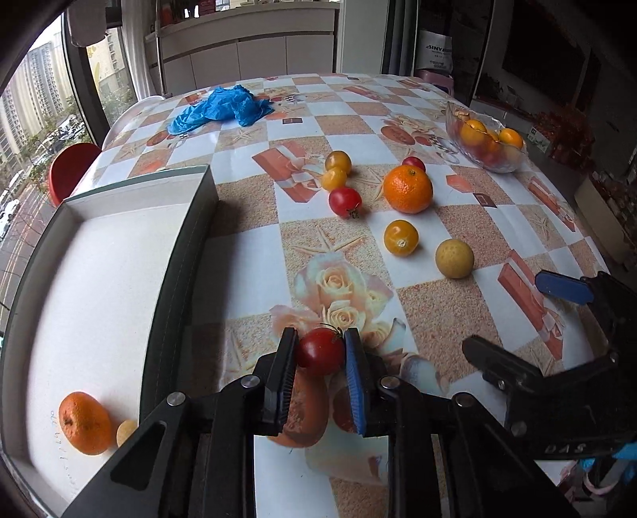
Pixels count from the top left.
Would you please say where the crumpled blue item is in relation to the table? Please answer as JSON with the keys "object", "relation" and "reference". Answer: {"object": "crumpled blue item", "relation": "on", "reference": "table"}
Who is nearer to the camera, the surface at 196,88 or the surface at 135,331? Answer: The surface at 135,331
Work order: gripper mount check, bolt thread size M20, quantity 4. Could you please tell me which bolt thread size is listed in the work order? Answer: M20
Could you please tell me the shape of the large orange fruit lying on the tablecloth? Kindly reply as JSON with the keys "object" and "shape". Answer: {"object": "large orange fruit", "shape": "round"}
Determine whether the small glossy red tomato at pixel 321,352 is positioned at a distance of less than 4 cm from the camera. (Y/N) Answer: N
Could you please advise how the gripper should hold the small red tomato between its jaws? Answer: Please hold it with a light, even grip so that its skin doesn't split.
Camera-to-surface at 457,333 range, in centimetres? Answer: 13.2 cm
